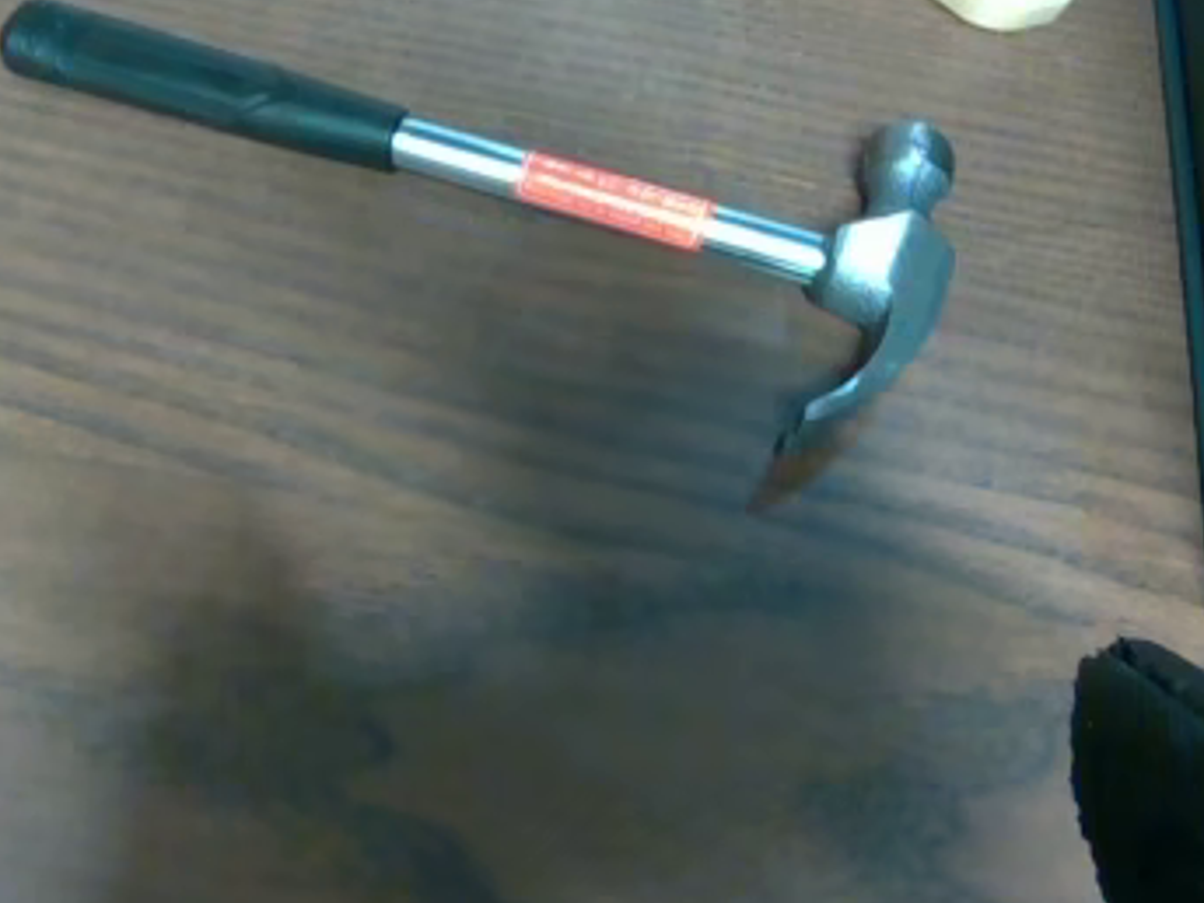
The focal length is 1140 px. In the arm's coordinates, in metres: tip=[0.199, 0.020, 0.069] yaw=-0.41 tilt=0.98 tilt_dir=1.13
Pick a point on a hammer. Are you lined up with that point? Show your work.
Hammer: pixel (866, 271)
Where the gripper would land, going straight down: (501, 802)
Offset right in the picture ≈ 0.061 m
Offset up in the picture ≈ 0.083 m
Picture right, in the arm's axes = (cos(yaw), sin(yaw)) = (cos(-0.41), sin(-0.41)) = (0.917, -0.399)
Picture up, in the arm's axes = (-sin(yaw), cos(yaw)) = (0.399, 0.917)
Move = offset right * picture right + offset up * picture up = 0.061 * (0.917, -0.399) + 0.083 * (0.399, 0.917) = (0.089, 0.052) m
New position = tip + move = (0.199, 0.020) + (0.089, 0.052) = (0.288, 0.072) m
Distance to move = sqrt(0.089^2 + 0.052^2) = 0.103 m
Lined up (within 0.02 m)? 0.103 >= 0.02, so no
